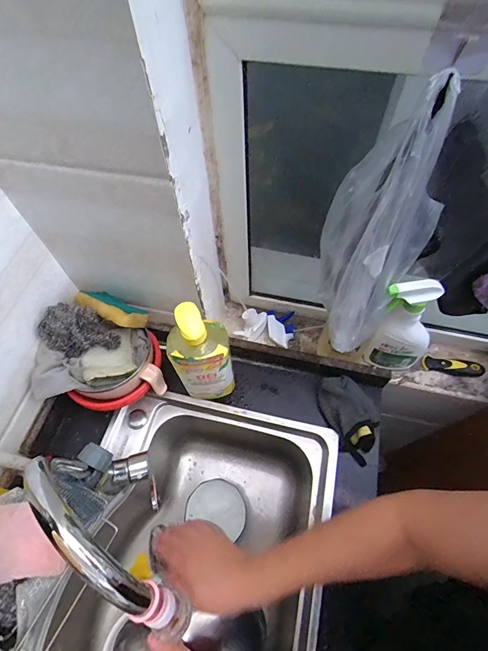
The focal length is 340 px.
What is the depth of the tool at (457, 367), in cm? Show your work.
Opposite edges: (420, 363), (485, 371)
True span across the line of sight ~ 12.7 cm
Span in pixels = sqrt((485 - 420)**2 + (371 - 363)**2) = 65 px
Depth = focal length * true span / span in pixels = 340 * 12.7 / 65 = 66.4 cm
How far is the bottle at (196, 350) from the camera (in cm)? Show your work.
Opposite edges: (191, 302), (204, 400)
True span across the line of sight ~ 16.2 cm
Span in pixels = sqrt((204 - 191)**2 + (400 - 302)**2) = 99 px
Depth = focal length * true span / span in pixels = 340 * 16.2 / 99 = 55.6 cm
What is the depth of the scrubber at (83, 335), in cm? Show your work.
Opposite edges: (36, 331), (118, 331)
True span across the line of sight ~ 13.9 cm
Span in pixels = 118 - 36 = 82 px
Depth = focal length * true span / span in pixels = 340 * 13.9 / 82 = 57.6 cm
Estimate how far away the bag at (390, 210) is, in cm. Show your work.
Opposite edges: (459, 83), (325, 310)
True span across the line of sight ~ 35.0 cm
Span in pixels = sqrt((459 - 325)**2 + (310 - 83)**2) = 264 px
Depth = focal length * true span / span in pixels = 340 * 35.0 / 264 = 45.1 cm
